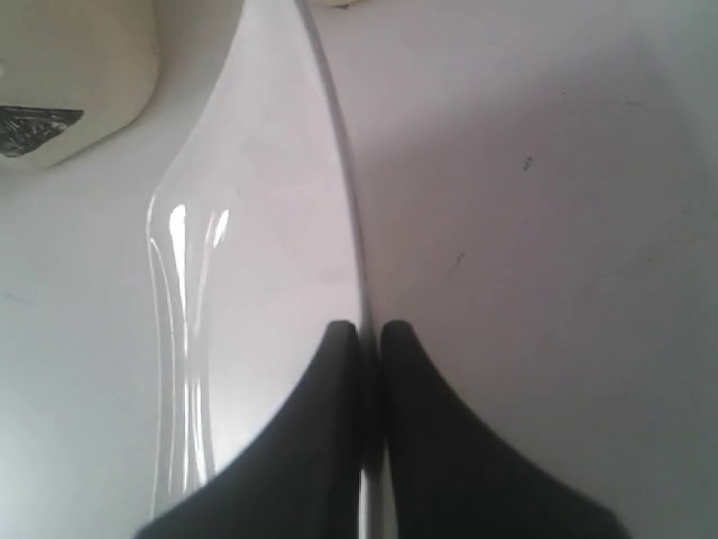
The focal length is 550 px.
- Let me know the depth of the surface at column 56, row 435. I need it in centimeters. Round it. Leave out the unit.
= 36
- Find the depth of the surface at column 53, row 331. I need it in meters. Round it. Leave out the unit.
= 0.39
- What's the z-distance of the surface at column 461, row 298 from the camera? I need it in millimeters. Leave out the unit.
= 288
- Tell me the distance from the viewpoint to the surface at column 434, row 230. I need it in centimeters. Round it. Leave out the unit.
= 31
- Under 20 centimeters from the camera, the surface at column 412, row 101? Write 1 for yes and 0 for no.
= 0
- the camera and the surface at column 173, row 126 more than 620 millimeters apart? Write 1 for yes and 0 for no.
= 0
